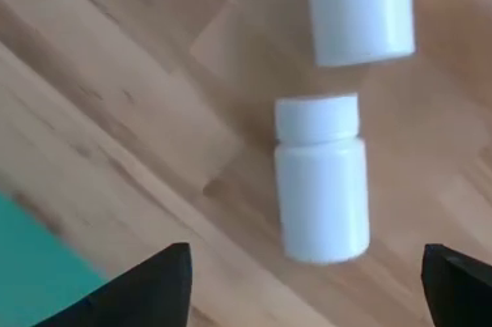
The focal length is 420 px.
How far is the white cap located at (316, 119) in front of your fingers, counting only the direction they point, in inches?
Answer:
2.9 in
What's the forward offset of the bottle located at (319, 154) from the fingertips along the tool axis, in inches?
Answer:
2.8 in
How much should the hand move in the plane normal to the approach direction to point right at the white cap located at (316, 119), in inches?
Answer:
right by 0.3 in; up by 0.8 in
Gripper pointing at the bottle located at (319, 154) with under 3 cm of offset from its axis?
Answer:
yep
